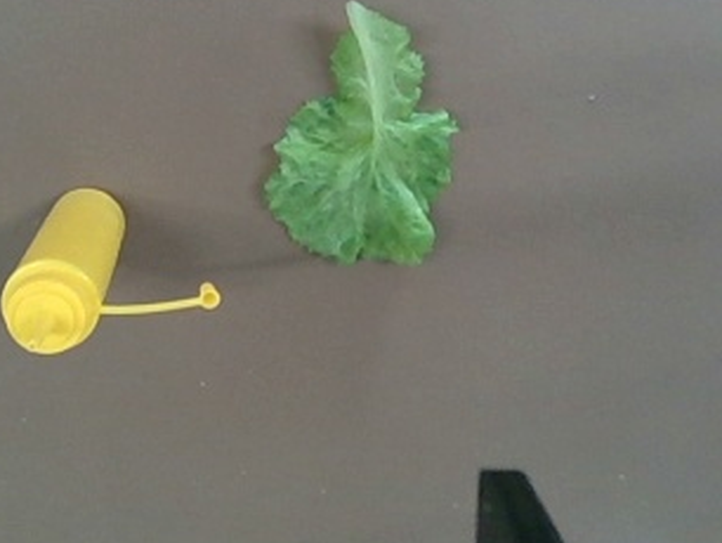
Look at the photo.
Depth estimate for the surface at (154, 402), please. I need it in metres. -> The depth is 0.618 m.
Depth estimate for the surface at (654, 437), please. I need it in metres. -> It's roughly 0.692 m from the lens.
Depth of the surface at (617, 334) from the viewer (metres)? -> 0.656 m from the camera.
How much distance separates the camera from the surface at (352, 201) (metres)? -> That's 0.575 m.
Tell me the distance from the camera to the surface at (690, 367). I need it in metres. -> Around 0.676 m.
